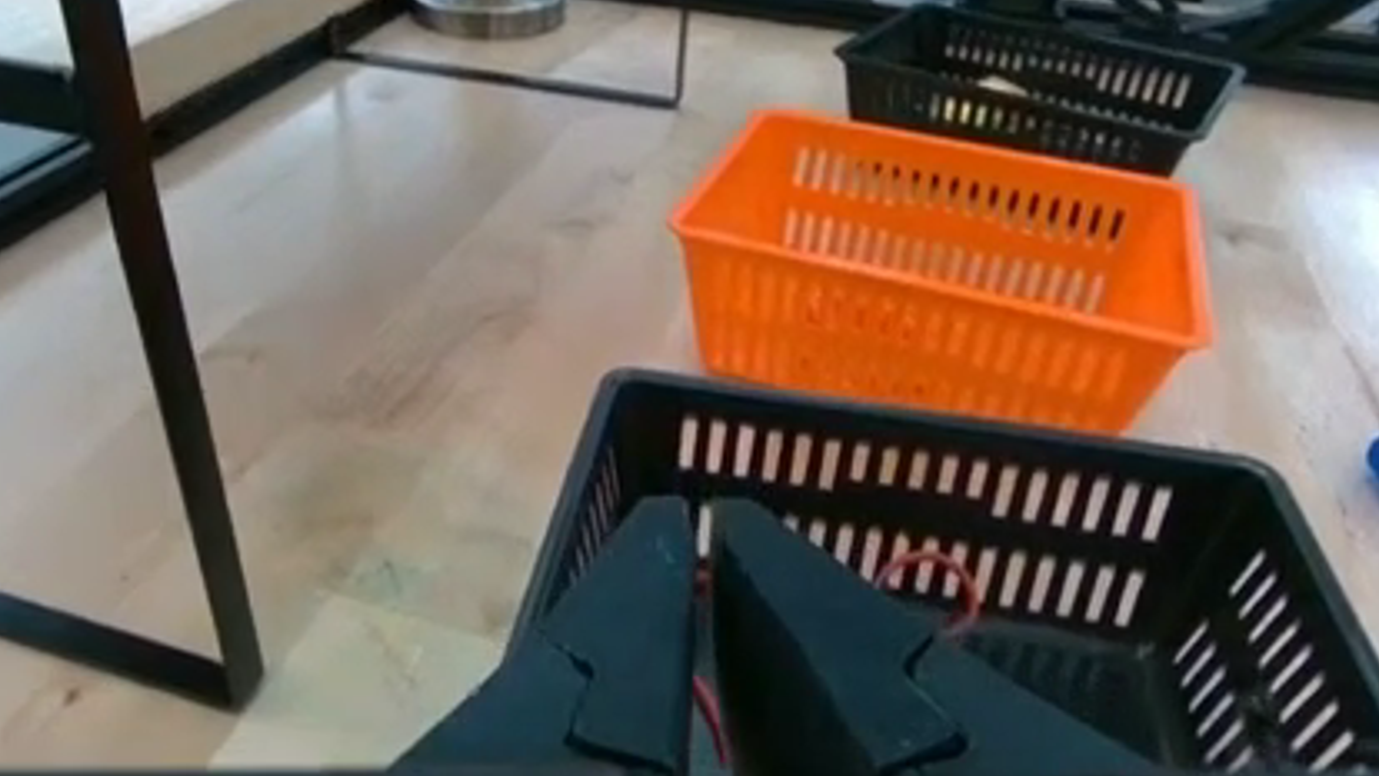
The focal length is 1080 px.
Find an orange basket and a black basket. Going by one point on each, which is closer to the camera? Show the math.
Orange basket: pixel (990, 314), depth ≈ 29.9 cm
Black basket: pixel (1167, 617), depth ≈ 25.7 cm
Compare the depths: 25.7 < 29.9
Closer to the camera: black basket
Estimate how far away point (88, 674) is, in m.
0.252
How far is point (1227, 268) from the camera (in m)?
0.441
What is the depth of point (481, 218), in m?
0.457
